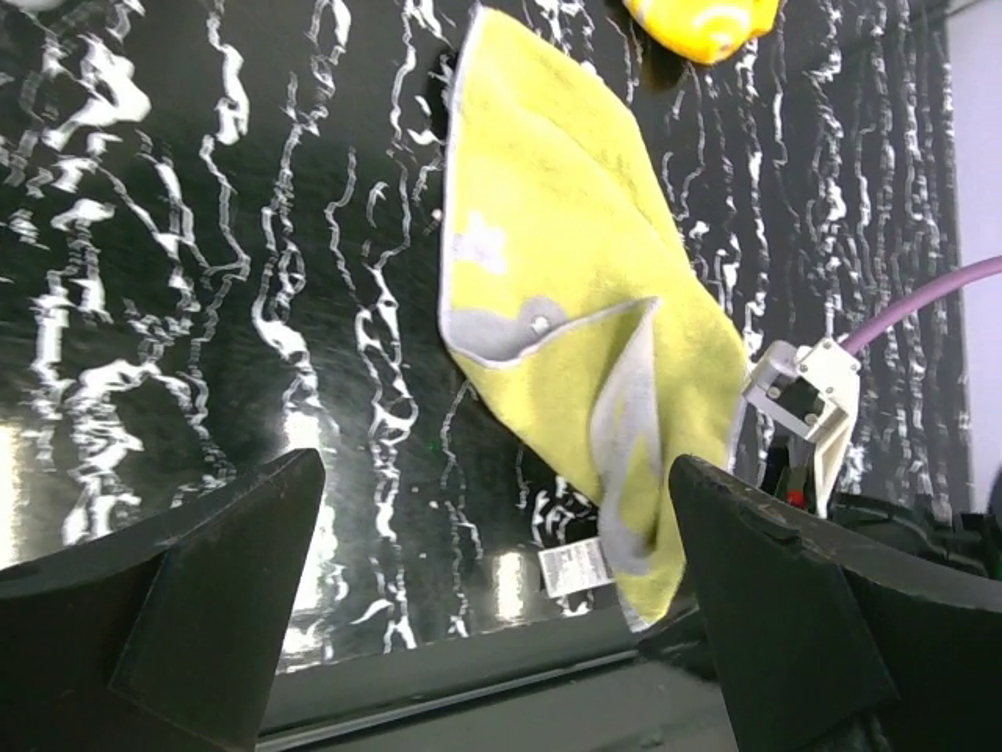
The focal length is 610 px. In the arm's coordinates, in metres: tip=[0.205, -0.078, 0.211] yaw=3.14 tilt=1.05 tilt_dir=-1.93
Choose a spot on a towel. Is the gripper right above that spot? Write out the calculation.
Towel: at (580, 320)
Where the gripper would land: (296, 442)
Gap right in the picture ≈ 0.187 m
Gap up in the picture ≈ 0.084 m
Picture right, in the arm's axes = (cos(yaw), sin(yaw)) = (cos(3.14), sin(3.14)) = (-1.000, 0.002)
Picture up, in the arm's axes = (-sin(yaw), cos(yaw)) = (-0.002, -1.000)
Move = gap right × picture right + gap up × picture up = 0.187 × (-1.000, 0.002) + 0.084 × (-0.002, -1.000) = (-0.187, -0.084) m
New position = tip + move = (0.205, -0.078) + (-0.187, -0.084) = (0.018, -0.162) m
Distance to move = √((-0.187)² + (-0.084)²) = 0.205 m
Lined up (within 0.02 m)? 0.205 ≥ 0.02, so no
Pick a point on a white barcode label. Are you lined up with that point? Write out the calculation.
White barcode label: at (575, 567)
Where the gripper would land: (296, 442)
Gap right in the picture ≈ 0.188 m
Gap up in the picture ≈ -0.085 m
Picture right, in the arm's axes = (cos(yaw), sin(yaw)) = (cos(3.14), sin(3.14)) = (-1.000, 0.002)
Picture up, in the arm's axes = (-sin(yaw), cos(yaw)) = (-0.002, -1.000)
Move = gap right × picture right + gap up × picture up = 0.188 × (-1.000, 0.002) + (-0.085) × (-0.002, -1.000) = (-0.188, 0.085) m
New position = tip + move = (0.205, -0.078) + (-0.188, 0.085) = (0.017, 0.007) m
Distance to move = √((-0.188)² + 0.085²) = 0.206 m
Lined up (within 0.02 m)? 0.206 ≥ 0.02, so no
